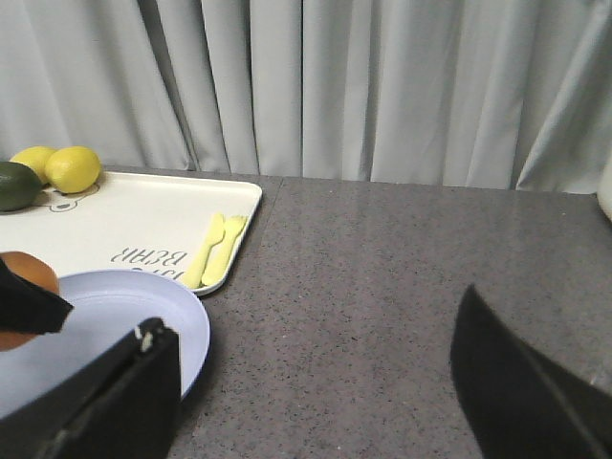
How far does the spot at pixel (334, 29) sit from the spot at pixel (222, 138)? [cm]
Answer:
24.7
How far does the spot at pixel (256, 348) sit from the spot at pixel (222, 378)? [cm]
Answer:
4.4
How far does the spot at pixel (519, 199) sit from the spot at pixel (244, 265)? [cm]
Answer:
43.7
Does the spot at pixel (169, 134) or the spot at pixel (222, 378) sit farther from the camera?
Answer:
spot at pixel (169, 134)
Which has the larger distance to the camera, the spot at pixel (222, 138) or the spot at pixel (334, 29)?
Answer:
spot at pixel (222, 138)
Let me know the depth of the spot at pixel (256, 348). [cm]
Answer:
44.5
Between the spot at pixel (519, 199) and the spot at pixel (244, 265), which is at greater depth?
Answer:
spot at pixel (519, 199)
